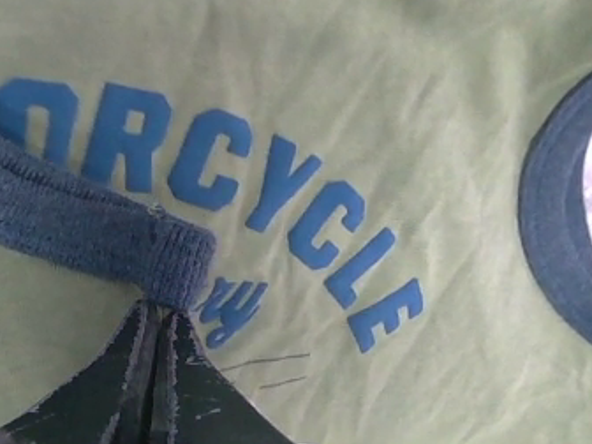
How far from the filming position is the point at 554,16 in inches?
8.52

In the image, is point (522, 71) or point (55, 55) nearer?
point (55, 55)

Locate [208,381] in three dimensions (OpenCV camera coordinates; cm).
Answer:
(-1.3, 2.3, 9.8)

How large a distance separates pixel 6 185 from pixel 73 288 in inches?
1.15

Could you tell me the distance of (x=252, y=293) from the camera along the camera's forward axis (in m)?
0.202

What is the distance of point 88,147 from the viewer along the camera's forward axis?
0.163 metres

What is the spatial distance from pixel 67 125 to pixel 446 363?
166 mm

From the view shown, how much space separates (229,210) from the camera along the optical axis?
18.9 centimetres

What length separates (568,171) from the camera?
251 millimetres

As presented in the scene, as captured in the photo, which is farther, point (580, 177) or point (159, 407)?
point (580, 177)

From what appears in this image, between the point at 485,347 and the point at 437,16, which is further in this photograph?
the point at 485,347

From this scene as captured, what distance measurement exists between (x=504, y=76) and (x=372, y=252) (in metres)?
0.068

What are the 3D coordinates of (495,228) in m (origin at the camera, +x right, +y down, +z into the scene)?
(0.068, 0.002, 0.250)

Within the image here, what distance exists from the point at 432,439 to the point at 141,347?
0.596ft

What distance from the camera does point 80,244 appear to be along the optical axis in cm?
15.6

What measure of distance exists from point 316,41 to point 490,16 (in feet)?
0.183

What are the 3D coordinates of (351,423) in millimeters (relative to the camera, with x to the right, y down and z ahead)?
(19, 71, 246)

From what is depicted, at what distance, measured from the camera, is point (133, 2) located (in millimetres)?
158

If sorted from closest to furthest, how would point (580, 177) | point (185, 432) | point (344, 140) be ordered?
point (185, 432), point (344, 140), point (580, 177)

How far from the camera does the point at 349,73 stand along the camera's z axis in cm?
19.9

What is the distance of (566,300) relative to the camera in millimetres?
271

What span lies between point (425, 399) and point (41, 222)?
0.165 meters

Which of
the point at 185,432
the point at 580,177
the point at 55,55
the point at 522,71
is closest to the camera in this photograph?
the point at 185,432
